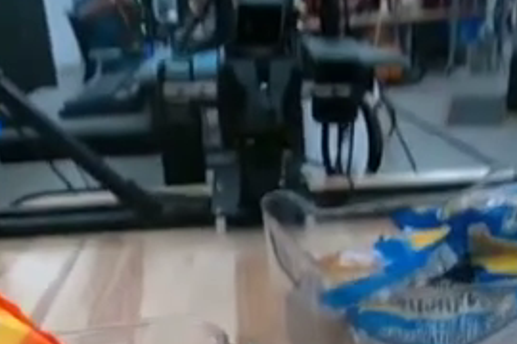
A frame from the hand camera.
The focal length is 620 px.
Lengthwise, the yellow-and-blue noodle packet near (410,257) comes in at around 9.9 centimetres.
